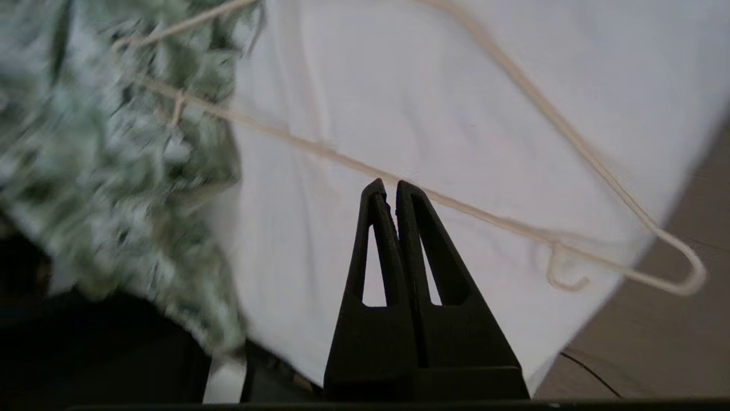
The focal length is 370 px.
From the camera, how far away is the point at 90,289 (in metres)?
0.423

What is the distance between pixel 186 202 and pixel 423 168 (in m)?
0.200

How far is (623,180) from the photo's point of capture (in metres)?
0.179

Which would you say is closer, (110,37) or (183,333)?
(110,37)

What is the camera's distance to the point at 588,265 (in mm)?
205

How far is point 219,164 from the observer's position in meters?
0.310

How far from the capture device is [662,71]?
151 mm

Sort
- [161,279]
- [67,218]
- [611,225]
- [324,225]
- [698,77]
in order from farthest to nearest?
[67,218], [161,279], [324,225], [611,225], [698,77]

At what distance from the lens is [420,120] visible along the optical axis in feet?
0.692

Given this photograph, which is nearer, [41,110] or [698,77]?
[698,77]

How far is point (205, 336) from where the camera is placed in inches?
16.48

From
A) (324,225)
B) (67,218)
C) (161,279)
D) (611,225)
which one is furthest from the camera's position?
(67,218)

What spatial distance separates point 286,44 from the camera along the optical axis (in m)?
0.231

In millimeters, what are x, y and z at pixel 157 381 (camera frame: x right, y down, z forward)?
(-250, 202, 432)

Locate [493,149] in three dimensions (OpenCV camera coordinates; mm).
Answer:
(68, -33, 198)

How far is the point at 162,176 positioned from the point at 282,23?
0.732 ft

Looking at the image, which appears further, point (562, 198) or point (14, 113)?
point (14, 113)

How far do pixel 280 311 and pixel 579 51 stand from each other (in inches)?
12.48

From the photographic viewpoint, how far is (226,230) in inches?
13.60

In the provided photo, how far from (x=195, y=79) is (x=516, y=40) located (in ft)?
0.732

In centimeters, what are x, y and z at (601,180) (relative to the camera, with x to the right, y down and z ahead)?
(11.8, -1.5, 18.3)

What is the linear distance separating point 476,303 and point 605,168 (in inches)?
5.58

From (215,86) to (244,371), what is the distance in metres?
0.311
